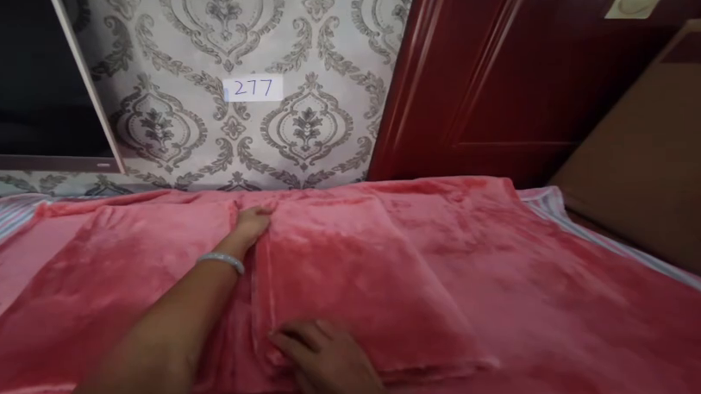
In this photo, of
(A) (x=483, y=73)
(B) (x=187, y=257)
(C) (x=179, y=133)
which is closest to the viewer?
(B) (x=187, y=257)

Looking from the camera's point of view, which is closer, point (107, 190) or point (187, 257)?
point (187, 257)

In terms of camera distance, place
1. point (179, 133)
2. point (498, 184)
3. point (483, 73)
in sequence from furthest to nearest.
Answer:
point (498, 184) > point (483, 73) > point (179, 133)

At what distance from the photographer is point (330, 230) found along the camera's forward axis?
53.1 centimetres

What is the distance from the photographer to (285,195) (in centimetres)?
69.1

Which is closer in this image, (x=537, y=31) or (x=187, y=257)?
(x=187, y=257)

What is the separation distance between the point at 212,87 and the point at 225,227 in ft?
1.268

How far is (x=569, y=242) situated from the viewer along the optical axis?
702 millimetres

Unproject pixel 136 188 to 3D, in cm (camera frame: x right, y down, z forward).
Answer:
(-57.7, -2.1, 63.8)

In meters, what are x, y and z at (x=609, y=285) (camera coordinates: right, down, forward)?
(0.406, 0.182, 0.626)

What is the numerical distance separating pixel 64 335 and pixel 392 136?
73.9 cm

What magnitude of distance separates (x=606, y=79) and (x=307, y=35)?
63.5 cm

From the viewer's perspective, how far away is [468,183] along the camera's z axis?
2.770ft

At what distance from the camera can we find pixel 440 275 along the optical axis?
1.835 ft

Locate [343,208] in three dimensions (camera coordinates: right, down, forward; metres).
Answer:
(-0.019, 0.030, 0.601)

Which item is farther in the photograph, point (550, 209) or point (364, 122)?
point (550, 209)

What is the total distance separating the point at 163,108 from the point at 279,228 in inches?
16.85

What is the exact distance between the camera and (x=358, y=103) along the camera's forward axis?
2.096 feet

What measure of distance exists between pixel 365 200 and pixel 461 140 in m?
0.329

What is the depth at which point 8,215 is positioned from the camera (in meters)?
0.465

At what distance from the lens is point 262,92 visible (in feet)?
1.788

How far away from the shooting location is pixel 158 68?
0.441 m

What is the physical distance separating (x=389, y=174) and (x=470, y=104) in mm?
277
